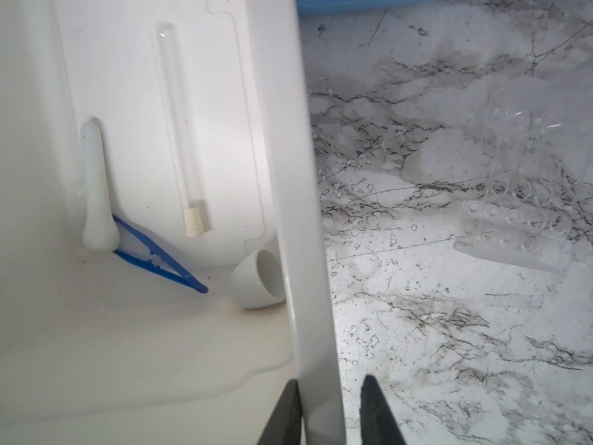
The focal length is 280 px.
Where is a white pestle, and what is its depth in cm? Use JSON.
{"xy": [101, 231], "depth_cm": 22.4}
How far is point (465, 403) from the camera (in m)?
0.280
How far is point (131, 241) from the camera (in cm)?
23.6
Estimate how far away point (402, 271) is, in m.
0.259
